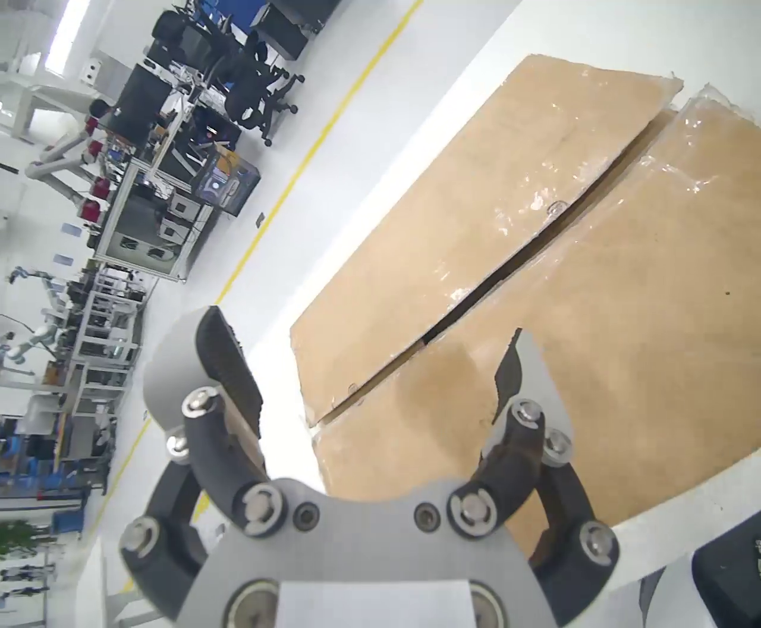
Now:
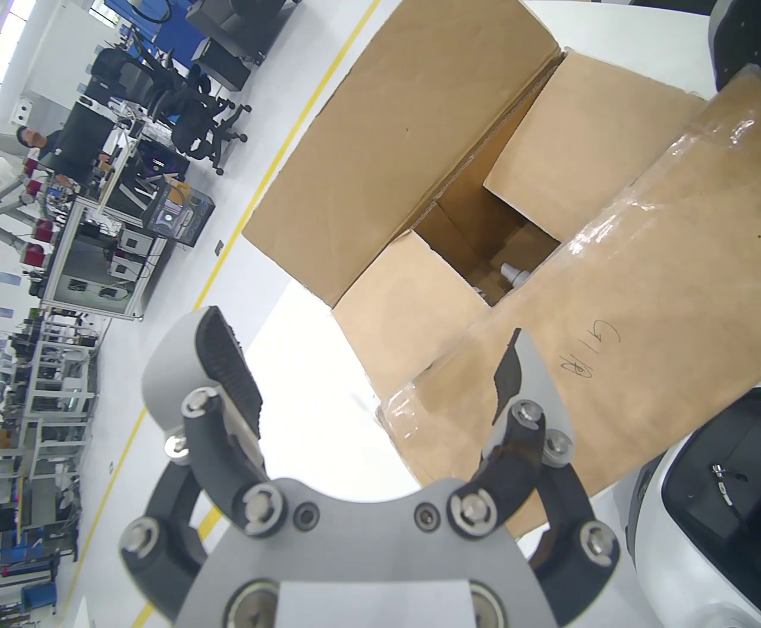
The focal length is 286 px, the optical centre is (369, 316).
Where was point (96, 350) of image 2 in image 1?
[142, 305]
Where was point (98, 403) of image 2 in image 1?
[140, 354]
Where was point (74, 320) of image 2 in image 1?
[126, 274]
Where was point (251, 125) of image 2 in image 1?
[303, 97]
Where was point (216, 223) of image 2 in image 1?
[260, 195]
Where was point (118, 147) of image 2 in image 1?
[174, 112]
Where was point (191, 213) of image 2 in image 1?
[237, 183]
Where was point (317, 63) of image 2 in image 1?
[376, 33]
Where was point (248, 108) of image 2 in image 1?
[302, 78]
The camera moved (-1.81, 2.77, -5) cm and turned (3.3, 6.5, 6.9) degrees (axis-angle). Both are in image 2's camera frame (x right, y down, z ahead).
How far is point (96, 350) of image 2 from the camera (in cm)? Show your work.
Match in image 1: (142, 305)
Lens distortion: too large to triangulate
Estimated depth ≈ 407.4 cm
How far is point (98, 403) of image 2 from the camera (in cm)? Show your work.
Match in image 1: (140, 354)
Lens distortion: too large to triangulate
Estimated depth ≈ 356.9 cm
